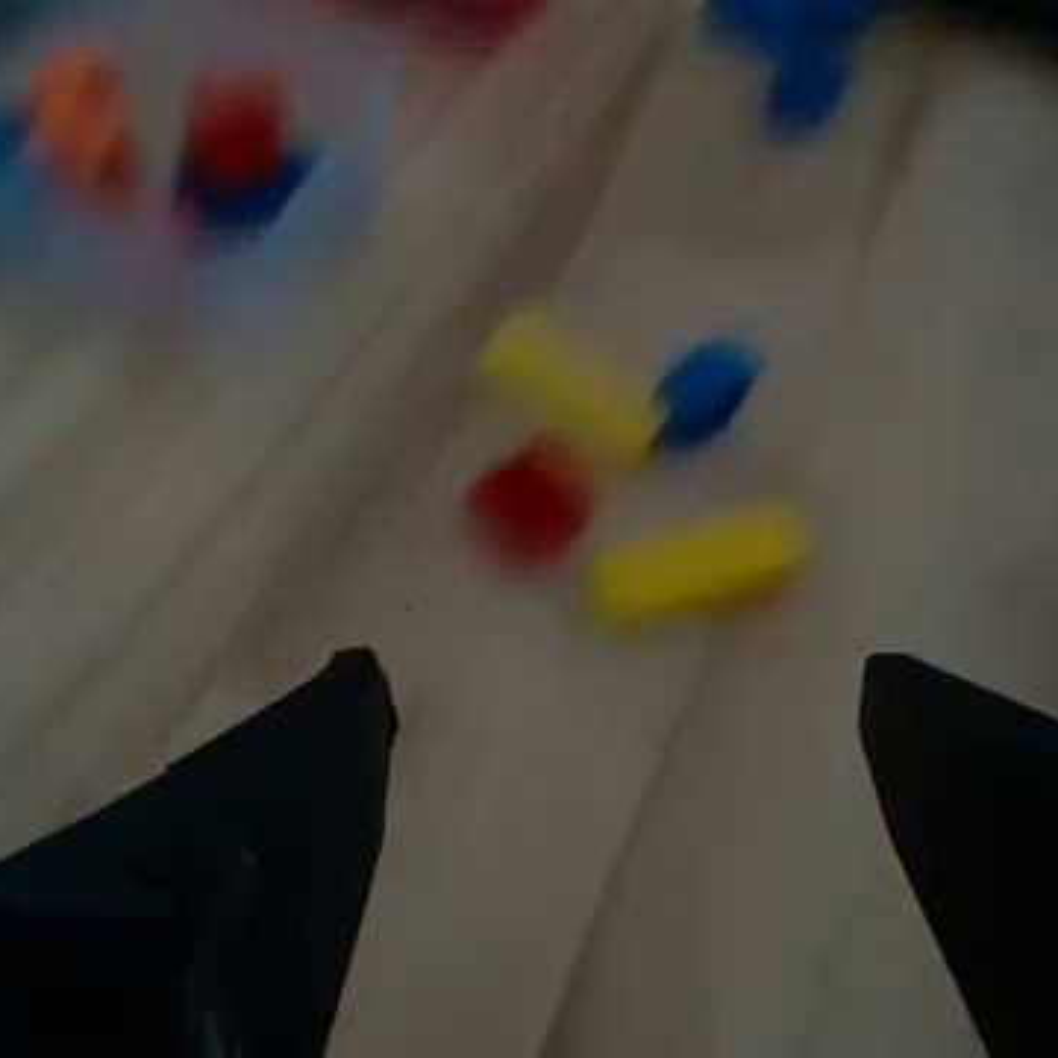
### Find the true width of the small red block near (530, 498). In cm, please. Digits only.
3.9

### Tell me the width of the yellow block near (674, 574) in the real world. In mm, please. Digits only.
30

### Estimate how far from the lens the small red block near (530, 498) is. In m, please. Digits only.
0.318

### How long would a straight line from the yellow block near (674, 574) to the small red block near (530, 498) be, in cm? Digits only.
5.5

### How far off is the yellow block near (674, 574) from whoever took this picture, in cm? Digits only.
32.1

